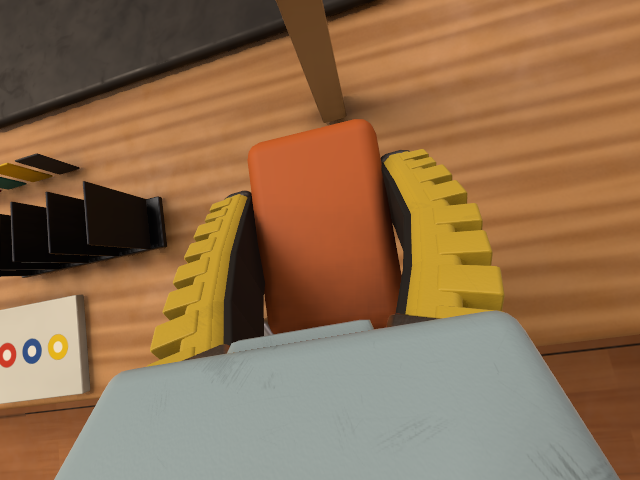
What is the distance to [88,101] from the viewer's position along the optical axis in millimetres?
439

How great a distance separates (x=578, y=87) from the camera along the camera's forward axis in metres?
0.31

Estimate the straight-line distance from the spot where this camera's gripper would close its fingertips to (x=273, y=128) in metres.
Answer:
0.27

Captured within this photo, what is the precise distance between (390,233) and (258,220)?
0.06m

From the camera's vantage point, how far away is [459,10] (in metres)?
0.34

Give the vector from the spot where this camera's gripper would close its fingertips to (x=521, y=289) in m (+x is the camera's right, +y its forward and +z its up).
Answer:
(0.208, 0.162, -0.069)

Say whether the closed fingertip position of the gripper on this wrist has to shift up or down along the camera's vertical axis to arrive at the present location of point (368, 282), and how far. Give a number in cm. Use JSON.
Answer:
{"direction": "down", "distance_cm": 3.4}

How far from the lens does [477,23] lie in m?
0.33

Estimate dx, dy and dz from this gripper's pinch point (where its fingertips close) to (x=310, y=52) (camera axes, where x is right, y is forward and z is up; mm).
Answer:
(-8, 104, 139)

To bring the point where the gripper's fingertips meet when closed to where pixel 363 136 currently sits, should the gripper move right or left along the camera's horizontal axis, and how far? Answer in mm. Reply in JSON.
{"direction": "right", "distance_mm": 17}

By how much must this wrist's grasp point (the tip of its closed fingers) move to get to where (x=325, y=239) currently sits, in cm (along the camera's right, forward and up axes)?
(0.2, -2.0, -1.7)

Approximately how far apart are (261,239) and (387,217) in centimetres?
5.4

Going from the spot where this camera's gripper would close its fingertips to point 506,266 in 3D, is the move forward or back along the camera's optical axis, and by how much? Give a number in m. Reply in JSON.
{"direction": "forward", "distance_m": 0.166}

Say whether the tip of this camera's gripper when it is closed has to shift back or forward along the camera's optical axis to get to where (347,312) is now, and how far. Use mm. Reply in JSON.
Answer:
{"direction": "back", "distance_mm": 24}

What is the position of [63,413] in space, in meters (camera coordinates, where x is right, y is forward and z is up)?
(-1.125, 1.275, -0.761)

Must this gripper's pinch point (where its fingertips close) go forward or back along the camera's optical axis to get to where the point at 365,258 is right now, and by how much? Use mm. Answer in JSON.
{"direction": "back", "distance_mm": 24}

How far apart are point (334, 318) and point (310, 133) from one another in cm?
7.8

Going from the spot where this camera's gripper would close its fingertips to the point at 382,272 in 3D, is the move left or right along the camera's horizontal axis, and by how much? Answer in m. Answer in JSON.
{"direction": "right", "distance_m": 0.024}

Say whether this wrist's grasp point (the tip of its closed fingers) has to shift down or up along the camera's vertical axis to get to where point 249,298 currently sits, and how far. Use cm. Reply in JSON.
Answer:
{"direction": "down", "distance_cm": 3.8}

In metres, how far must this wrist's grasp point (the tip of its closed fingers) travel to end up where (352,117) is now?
0.26
